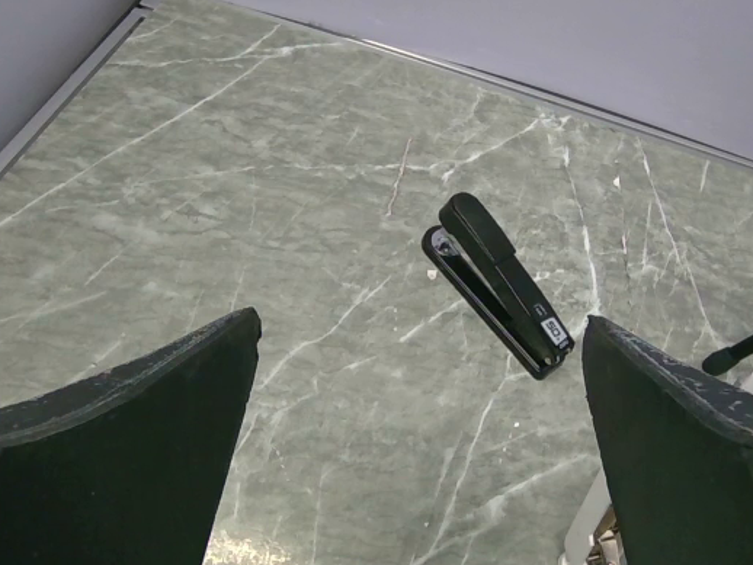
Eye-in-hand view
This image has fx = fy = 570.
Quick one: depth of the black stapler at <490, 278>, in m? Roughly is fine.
around 0.43 m

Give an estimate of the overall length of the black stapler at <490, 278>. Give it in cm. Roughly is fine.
around 14 cm

